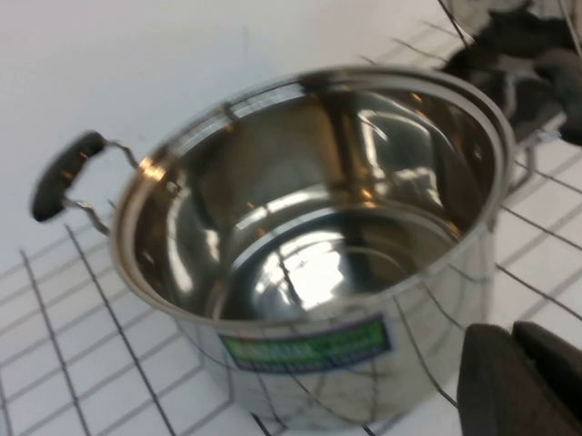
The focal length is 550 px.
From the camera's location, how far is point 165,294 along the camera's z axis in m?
0.35

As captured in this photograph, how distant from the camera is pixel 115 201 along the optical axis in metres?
0.60

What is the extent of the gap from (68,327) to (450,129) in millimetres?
347

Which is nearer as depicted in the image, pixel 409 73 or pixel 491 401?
pixel 491 401

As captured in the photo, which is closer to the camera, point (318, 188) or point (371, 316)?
point (371, 316)

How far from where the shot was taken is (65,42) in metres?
0.50

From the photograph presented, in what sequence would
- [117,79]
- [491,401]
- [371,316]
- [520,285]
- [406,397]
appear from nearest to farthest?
[491,401]
[371,316]
[406,397]
[520,285]
[117,79]

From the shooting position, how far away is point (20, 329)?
48.6cm

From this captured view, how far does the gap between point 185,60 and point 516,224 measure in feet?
1.19

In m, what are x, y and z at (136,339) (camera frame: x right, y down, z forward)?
(-0.121, 0.091, 0.442)

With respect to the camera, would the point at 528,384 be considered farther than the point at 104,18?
No

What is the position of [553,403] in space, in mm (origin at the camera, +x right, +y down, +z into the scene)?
(38, 26, 79)

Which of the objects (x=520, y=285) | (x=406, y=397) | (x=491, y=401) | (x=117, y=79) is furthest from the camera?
(x=117, y=79)

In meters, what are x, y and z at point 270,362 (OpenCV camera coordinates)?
(-0.009, 0.071, 0.283)

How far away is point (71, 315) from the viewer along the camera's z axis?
482 millimetres

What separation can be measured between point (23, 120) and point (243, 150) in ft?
0.75

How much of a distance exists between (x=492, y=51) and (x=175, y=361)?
1.500 feet

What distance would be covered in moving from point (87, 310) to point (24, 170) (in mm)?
162

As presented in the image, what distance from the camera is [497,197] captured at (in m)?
0.27

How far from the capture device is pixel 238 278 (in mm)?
444

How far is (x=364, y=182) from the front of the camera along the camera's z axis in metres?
0.45

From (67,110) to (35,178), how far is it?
77mm

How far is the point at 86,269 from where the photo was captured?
0.53 m
